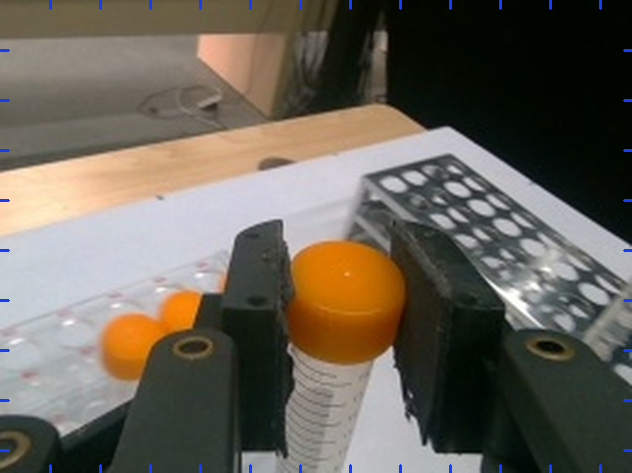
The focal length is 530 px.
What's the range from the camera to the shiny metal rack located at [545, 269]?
Roughly 0.35m.
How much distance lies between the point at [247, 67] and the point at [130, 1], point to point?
Roughly 0.61m.
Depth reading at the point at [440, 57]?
Roughly 1.39m.
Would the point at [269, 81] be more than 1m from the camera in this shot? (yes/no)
Yes.
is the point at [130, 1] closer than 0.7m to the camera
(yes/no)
No.
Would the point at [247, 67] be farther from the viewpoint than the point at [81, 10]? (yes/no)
Yes.
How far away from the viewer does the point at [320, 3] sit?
Roughly 1.79m.
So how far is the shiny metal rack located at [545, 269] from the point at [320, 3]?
Roughly 1.65m.
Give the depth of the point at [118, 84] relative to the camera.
Roughly 1.97m.
